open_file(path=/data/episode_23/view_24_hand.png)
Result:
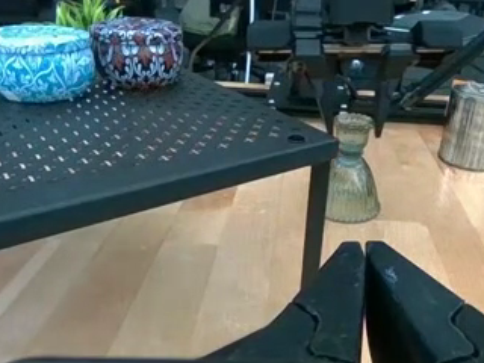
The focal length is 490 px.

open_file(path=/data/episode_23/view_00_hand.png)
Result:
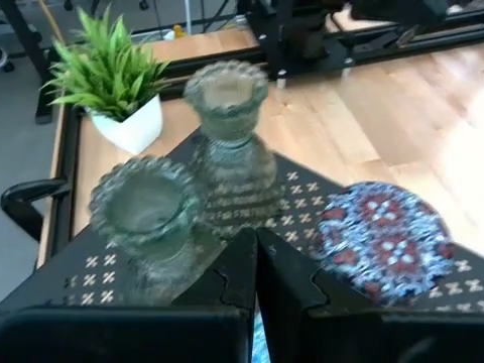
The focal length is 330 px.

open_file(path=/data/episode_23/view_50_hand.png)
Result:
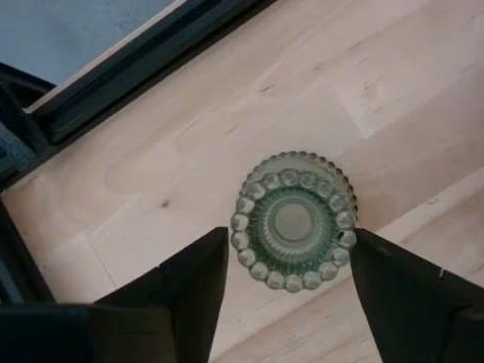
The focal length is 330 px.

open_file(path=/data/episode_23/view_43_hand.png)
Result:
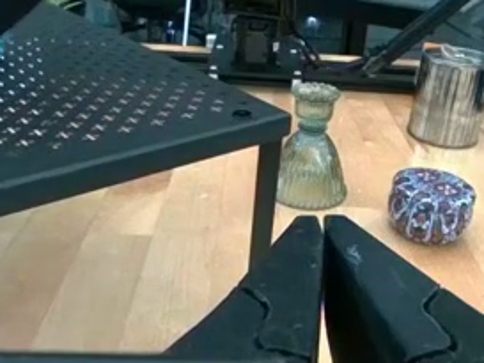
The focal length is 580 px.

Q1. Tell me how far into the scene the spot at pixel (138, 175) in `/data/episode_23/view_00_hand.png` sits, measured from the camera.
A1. 118 mm

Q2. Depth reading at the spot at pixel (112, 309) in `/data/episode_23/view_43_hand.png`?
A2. 351 mm

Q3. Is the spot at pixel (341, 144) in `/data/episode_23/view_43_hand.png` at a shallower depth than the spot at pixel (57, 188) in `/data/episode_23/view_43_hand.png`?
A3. no

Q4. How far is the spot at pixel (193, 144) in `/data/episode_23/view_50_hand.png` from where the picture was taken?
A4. 200 mm

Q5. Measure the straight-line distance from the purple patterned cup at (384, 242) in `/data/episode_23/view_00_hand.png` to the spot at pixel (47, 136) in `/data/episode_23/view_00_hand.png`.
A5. 1845 mm

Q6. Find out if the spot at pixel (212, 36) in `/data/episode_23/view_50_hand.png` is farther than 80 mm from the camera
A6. yes

